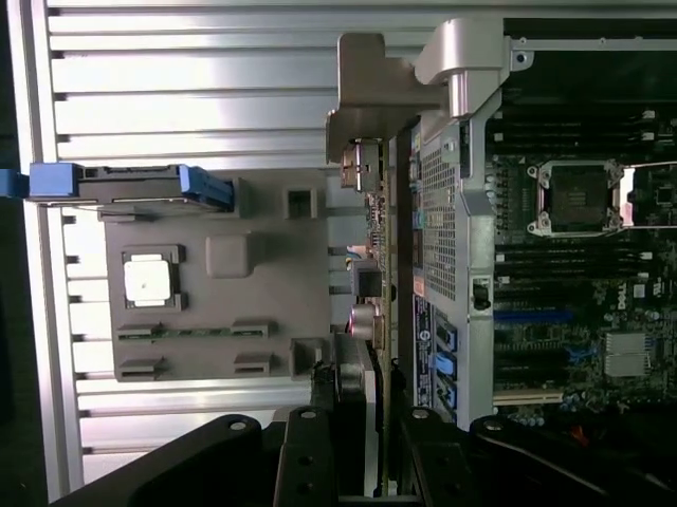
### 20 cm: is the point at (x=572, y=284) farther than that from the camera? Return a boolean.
true

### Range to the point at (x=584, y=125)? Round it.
40 cm

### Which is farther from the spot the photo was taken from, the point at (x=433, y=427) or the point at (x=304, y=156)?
the point at (x=304, y=156)

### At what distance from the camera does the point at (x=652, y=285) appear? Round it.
42 cm

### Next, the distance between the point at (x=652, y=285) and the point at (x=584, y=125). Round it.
18 cm

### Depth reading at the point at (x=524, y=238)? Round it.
41 cm

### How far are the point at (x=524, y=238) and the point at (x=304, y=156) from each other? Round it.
23 cm

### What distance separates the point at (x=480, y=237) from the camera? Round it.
26 cm

